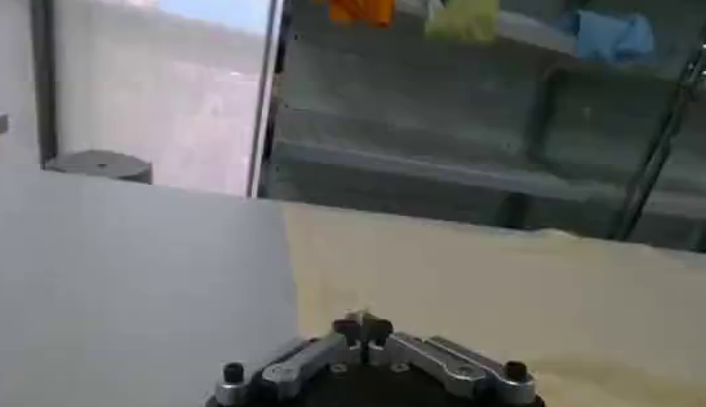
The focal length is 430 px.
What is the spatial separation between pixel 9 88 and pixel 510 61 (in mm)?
1649

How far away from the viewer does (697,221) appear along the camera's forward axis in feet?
5.962

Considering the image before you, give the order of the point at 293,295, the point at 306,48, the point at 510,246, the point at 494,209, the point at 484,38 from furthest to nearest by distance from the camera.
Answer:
1. the point at 494,209
2. the point at 306,48
3. the point at 484,38
4. the point at 510,246
5. the point at 293,295

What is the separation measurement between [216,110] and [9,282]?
132.3 cm

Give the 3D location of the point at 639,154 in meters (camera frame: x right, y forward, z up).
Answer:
(1.068, 1.632, 0.182)

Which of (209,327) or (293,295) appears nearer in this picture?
(209,327)

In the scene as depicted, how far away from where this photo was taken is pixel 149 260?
0.302m

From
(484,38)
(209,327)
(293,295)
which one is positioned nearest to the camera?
(209,327)

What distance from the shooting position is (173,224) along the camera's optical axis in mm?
365

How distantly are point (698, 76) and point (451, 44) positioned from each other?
2.064 ft

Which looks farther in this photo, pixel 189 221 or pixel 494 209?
pixel 494 209

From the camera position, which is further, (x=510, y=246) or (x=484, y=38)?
(x=484, y=38)

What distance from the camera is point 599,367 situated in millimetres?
301

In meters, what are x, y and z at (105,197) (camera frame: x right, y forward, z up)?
(-0.228, 0.382, 0.006)

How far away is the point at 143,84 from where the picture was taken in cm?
142.2

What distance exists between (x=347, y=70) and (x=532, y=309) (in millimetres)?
1092

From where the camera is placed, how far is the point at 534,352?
0.302m

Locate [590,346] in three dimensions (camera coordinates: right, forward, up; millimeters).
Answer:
(180, 325, -109)

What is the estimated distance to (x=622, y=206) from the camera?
1.150 meters

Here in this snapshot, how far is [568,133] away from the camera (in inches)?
59.99

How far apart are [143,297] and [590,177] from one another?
1.336 m

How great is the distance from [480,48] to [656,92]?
0.692 metres

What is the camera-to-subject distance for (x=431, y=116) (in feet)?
4.702
